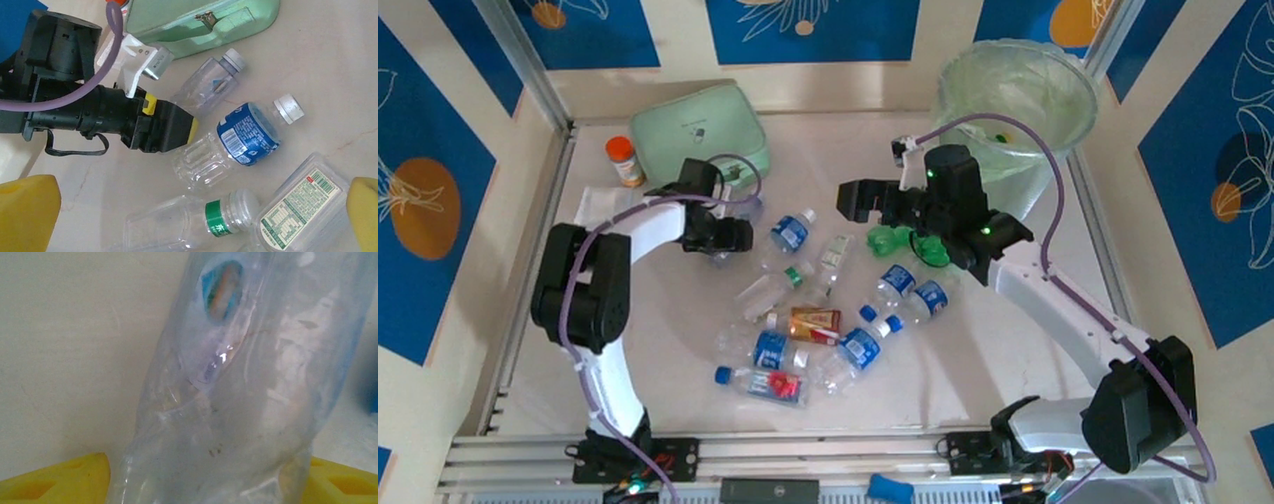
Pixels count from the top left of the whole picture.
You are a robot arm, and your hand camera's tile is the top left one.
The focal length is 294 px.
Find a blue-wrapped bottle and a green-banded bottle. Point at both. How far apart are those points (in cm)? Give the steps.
Blue-wrapped bottle: at (244, 134), depth ~ 31.2 cm
Green-banded bottle: at (178, 224), depth ~ 31.3 cm
Offset in the image plane ~ 11.9 cm
Depth offset = 31.3 - 31.2 = 0.1 cm
Total distance = sqrt(offset in the image plane**2 + depth offset**2) = sqrt(11.9**2 + 0.1**2) = 11.9 cm
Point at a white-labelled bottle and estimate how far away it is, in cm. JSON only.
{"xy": [299, 203], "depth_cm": 25.1}
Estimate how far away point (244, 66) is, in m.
0.428
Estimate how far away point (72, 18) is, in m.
0.303
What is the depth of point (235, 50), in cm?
42.0
